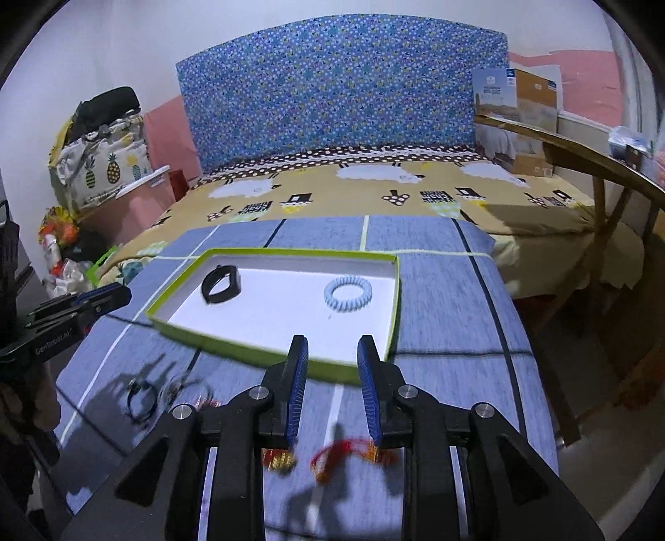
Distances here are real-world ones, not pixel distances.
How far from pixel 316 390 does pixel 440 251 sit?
0.25 metres

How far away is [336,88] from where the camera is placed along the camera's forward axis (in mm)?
1078

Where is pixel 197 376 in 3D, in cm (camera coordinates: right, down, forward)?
(-13.2, 9.6, 21.7)

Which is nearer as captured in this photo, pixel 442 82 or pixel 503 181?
pixel 503 181

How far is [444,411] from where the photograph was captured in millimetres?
67

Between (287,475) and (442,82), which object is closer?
(287,475)

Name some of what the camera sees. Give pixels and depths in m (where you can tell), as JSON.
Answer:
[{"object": "pale blue coil ring", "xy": [347, 309]}, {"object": "green-rimmed white tray", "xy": [233, 341]}, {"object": "small black ring", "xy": [141, 402]}, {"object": "black band", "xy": [227, 275]}, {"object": "red ornament", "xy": [333, 458], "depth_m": 0.151}]

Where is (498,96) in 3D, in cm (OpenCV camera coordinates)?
(77.7, -84.8, 76.1)

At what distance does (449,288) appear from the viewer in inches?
10.82

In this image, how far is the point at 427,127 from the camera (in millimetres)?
1161

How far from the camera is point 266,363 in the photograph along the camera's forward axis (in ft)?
0.71

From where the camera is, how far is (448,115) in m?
1.09

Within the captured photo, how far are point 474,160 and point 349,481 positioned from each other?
4.440 ft

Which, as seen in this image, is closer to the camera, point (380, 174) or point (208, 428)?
point (208, 428)

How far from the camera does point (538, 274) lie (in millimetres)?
498

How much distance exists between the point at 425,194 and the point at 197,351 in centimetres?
71.0

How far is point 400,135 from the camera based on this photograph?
1.21 metres

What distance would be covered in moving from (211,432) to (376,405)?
52mm
